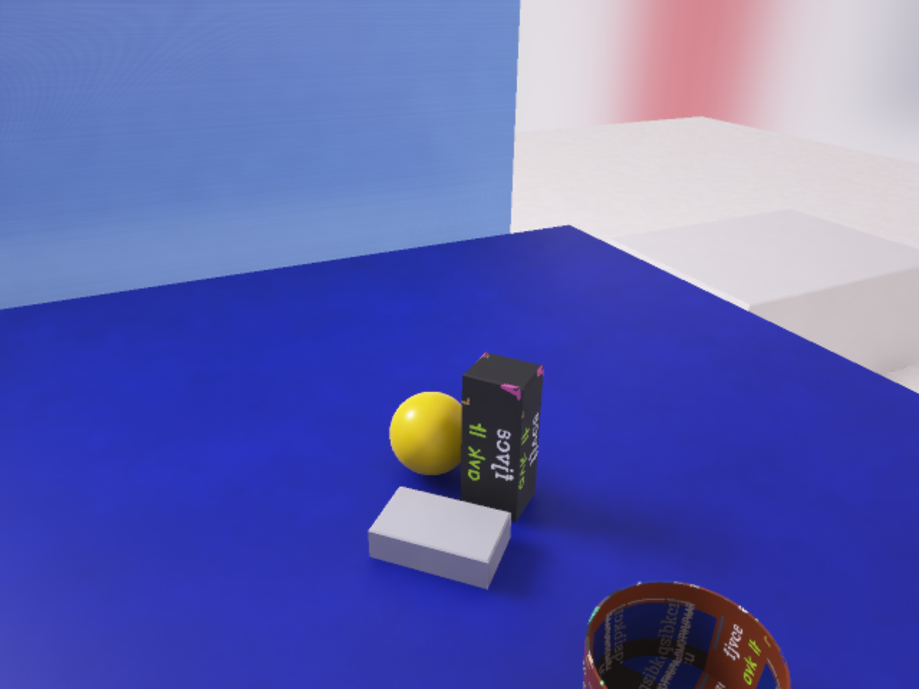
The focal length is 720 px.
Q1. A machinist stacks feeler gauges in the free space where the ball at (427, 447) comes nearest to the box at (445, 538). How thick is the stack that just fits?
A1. Roughly 0.02 m

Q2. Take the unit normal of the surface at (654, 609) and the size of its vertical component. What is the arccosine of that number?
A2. Roughly 86 deg

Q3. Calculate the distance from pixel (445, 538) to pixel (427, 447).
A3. Roughly 0.05 m

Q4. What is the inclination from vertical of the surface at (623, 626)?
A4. Roughly 5 deg

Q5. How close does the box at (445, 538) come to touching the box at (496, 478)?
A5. Roughly 0.01 m

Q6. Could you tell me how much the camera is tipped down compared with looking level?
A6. Roughly 27 deg

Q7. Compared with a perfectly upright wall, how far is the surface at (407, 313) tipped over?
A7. Roughly 90 deg

